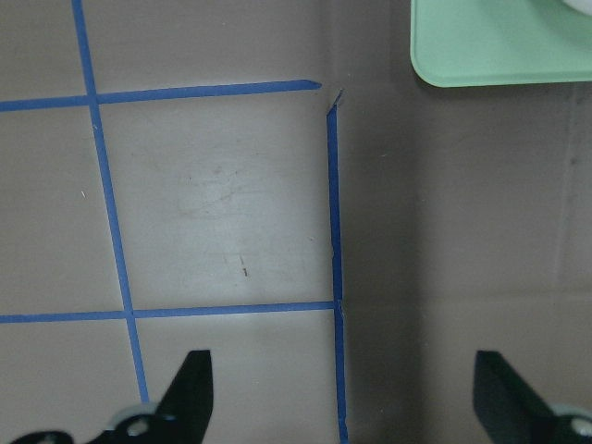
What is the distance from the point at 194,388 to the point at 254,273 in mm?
354

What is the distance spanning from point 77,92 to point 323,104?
251 millimetres

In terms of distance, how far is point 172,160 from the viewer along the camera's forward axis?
0.450 metres

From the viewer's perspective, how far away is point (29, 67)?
43.0 cm

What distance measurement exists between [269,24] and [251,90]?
64 mm

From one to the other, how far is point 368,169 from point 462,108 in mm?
111

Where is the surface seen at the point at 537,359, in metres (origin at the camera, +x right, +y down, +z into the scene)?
(0.277, 0.161, 0.496)

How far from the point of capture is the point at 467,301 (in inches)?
18.95

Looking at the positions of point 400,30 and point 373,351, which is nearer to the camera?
point 400,30

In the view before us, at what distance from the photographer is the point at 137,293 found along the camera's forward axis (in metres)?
0.489

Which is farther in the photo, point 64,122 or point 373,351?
point 373,351

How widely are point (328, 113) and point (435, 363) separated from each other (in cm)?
31.3

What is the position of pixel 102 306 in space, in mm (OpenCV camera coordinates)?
(-229, 99, 494)

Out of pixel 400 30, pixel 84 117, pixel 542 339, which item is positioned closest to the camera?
pixel 400 30

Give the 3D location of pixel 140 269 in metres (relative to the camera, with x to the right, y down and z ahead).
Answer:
(-0.180, 0.055, 0.481)

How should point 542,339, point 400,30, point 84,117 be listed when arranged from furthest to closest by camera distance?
1. point 542,339
2. point 84,117
3. point 400,30

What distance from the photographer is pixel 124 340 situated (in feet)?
1.652

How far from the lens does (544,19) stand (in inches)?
16.04

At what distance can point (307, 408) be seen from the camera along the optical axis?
1.709 feet

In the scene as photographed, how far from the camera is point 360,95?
1.412 ft

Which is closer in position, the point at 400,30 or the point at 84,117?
the point at 400,30

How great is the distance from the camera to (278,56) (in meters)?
0.423

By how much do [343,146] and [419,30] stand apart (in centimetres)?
13.1
